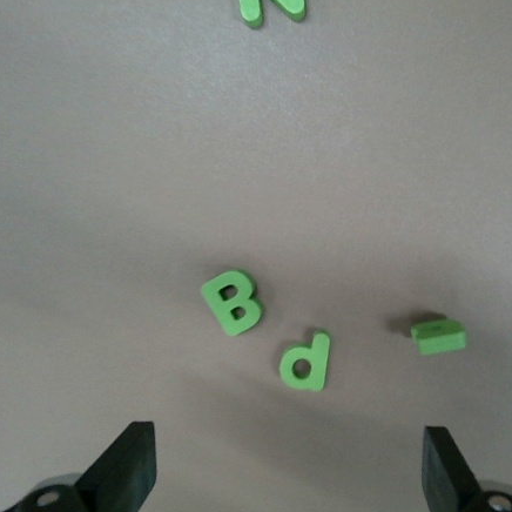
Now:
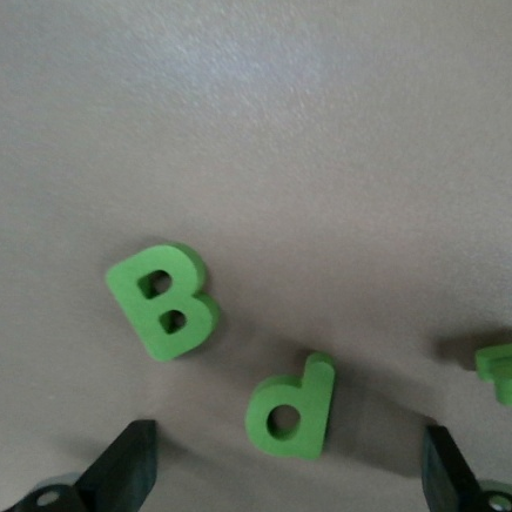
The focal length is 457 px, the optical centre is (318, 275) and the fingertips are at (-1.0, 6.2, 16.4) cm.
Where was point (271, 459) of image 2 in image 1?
[295, 391]
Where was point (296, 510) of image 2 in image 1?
[309, 422]
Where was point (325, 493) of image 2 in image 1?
[326, 411]
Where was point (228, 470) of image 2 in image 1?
[269, 399]
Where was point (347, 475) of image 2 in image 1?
[338, 400]
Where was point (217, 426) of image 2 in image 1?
[262, 372]
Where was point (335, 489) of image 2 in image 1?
[331, 408]
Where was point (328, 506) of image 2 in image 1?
[328, 419]
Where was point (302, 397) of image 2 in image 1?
[312, 354]
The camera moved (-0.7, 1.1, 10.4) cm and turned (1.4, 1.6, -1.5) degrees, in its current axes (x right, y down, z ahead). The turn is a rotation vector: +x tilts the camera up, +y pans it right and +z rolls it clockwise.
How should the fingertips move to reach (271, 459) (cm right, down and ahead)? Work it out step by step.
In image 1: (295, 391)
Lens distortion: small
With the camera's turn undone = (295, 391) rotated by (-1.4, -1.6, 1.5) degrees = (279, 402)
Parallax in y = 402 − 459 = -57 px
Pixels from centre = 402 − 275 = 127 px
Depth = (focal length × move down − pixels from centre × move ahead) / parallax = (457 × 1.1 − 127 × 10.4) / (-57) = (502.7 − 1320.8) / (-57) = -818.1 / (-57) = 14.4 cm
Right of the camera = (x − centre x) × depth / focal length = (271 − 318) × 14.4 / 457 = -1.5 cm
Down from the camera = (y − centre y) × depth / focal length = (459 − 275) × 14.4 / 457 = 5.8 cm
Offset = (right, down, depth) − fingertips = (-1.5, 5.8, 14.4) − (-1.0, 6.2, 16.4) = (-0.5, -0.4, -2.0) cm
Between the fingers? yes
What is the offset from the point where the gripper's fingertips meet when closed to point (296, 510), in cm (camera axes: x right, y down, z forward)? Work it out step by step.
In image 1: (309, 422)
Lens distortion: small
With the camera's turn undone = (309, 422) rotated by (-1.4, -1.6, 1.5) degrees = (292, 434)
Parallax in y = 434 − 510 = -76 px
Pixels from centre = 434 − 275 = 159 px
Depth = (focal length × move down − pixels from centre × move ahead) / parallax = (457 × 1.1 − 159 × 10.4) / (-76) = (502.7 − 1653.6) / (-76) = -1150.9 / (-76) = 15.1 cm
Right of the camera = (x − centre x) × depth / focal length = (296 − 318) × 15.1 / 457 = -0.7 cm
Down from the camera = (y − centre y) × depth / focal length = (510 − 275) × 15.1 / 457 = 7.8 cm
Offset = (right, down, depth) − fingertips = (-0.7, 7.8, 15.1) − (-1.0, 6.2, 16.4) = (0.3, 1.6, -1.3) cm
Between the fingers? maybe
